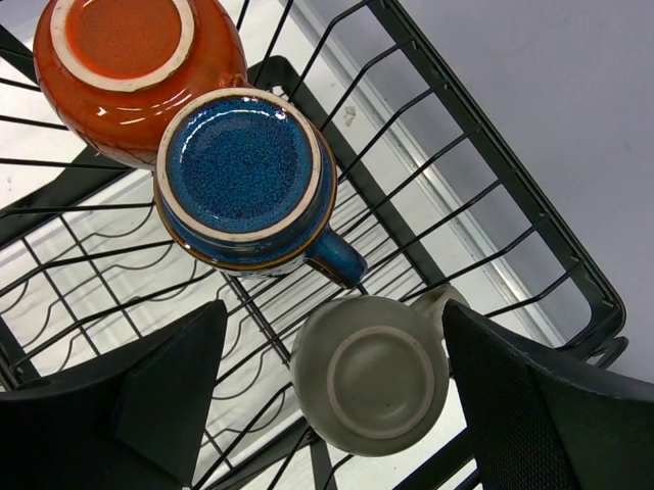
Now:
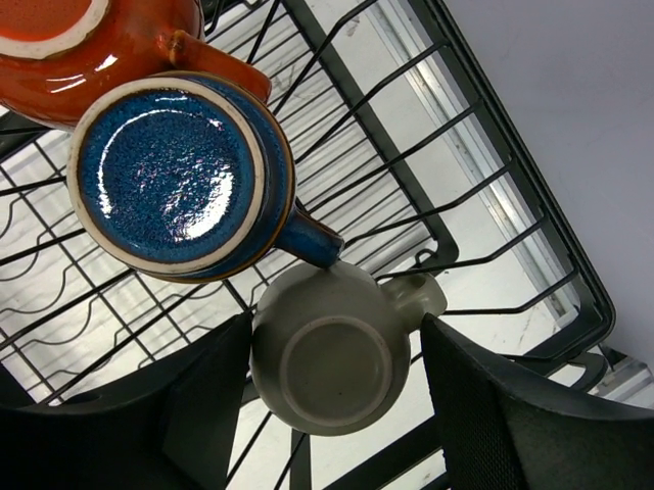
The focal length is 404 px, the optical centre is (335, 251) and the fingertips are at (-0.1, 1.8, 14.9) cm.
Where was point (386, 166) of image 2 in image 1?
[399, 251]
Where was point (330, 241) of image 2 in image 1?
[356, 259]
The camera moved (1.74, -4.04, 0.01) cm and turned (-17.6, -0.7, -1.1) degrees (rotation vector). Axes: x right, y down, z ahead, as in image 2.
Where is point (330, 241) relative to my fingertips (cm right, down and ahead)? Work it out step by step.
Match in image 1: (356, 259)
Lens distortion: small
Corrected for the turn = (356, 259) rotated by (17.6, 0.7, 1.1) degrees = (363, 132)
Parallax in y = 132 - 241 = -109 px
Pixels from centre = 132 - 251 = -119 px
Depth = (focal length * move down - pixels from centre * move ahead) / parallax = (404 * (-4.04) - (-119) * 0.01) / (-109) = (-1632.16 - (-1.19)) / (-109) = -1630.97 / (-109) = 15.0 cm
Right of the camera = (x - centre x) * depth / focal length = (330 - 335) * 15.0 / 404 = -0.2 cm
Down from the camera = (y - centre y) * depth / focal length = (241 - 251) * 15.0 / 404 = -0.4 cm
From the fingertips = (right, down, depth) - fingertips = (-0.2, -0.4, 15.0) - (-0.1, 1.8, 14.9) = (-0.1, -2.2, 0.1) cm
Is that point where the fingertips would close? no
